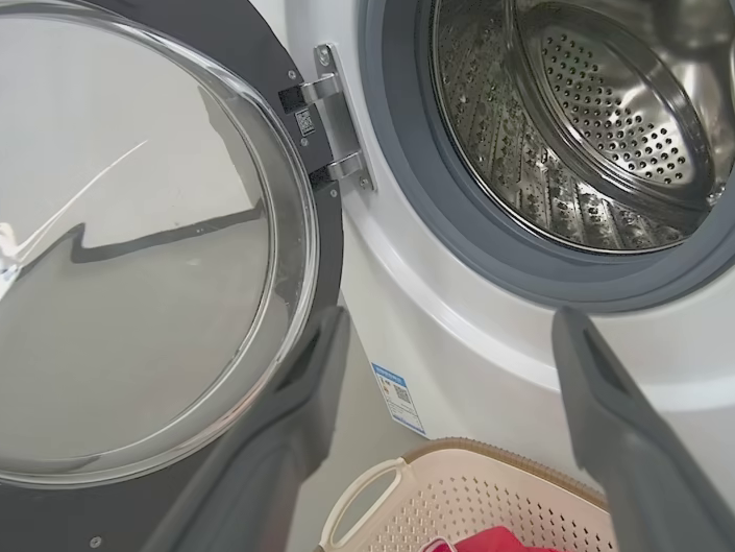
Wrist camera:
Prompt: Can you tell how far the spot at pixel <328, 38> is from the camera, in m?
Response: I'd estimate 0.416 m.

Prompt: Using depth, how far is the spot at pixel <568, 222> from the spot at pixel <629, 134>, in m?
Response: Just about 0.131 m.

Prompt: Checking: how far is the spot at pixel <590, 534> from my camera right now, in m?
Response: Around 0.413 m.

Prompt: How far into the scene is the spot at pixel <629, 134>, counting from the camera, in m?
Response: It's about 0.568 m away.

